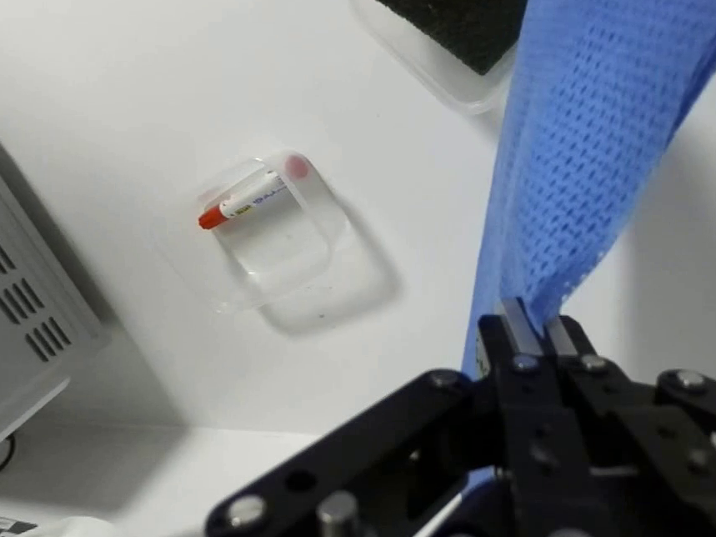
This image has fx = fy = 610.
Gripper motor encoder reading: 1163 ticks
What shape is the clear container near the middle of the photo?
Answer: It is roughly square with rounded corners.
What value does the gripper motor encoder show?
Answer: The gripper motor encoder shows 1163 ticks.
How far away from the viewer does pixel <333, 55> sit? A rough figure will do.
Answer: about 46 cm
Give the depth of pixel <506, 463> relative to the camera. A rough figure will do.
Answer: about 9 cm
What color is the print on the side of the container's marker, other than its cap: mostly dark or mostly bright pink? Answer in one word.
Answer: Dark
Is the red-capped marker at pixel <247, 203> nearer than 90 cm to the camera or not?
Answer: yes
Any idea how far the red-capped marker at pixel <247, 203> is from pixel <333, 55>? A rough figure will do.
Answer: about 16 cm
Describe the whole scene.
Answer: A black gripper holds a blue cloth with a patterned texture above a white surface. A clear plastic container with a marker in it sits on the surface, and another clear container with something dark in it is near the top edge. Part of a light-colored object with slots is at the left.
